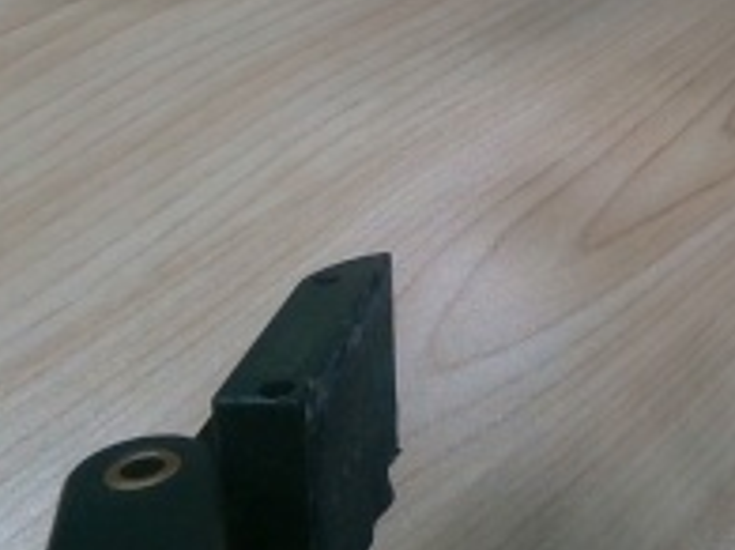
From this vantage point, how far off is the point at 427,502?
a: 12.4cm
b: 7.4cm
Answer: a: 12.4cm
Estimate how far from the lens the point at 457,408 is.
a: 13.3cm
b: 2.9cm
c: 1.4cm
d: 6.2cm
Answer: a: 13.3cm
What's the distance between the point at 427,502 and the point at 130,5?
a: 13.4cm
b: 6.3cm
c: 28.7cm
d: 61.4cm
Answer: a: 13.4cm
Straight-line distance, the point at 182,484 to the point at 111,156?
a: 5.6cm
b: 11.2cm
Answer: b: 11.2cm
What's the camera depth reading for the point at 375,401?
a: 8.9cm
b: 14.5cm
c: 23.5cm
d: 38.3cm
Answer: a: 8.9cm
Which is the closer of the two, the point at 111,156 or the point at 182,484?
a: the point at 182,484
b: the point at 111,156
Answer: a: the point at 182,484
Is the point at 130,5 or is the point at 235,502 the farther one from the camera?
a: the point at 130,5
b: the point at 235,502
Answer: a: the point at 130,5
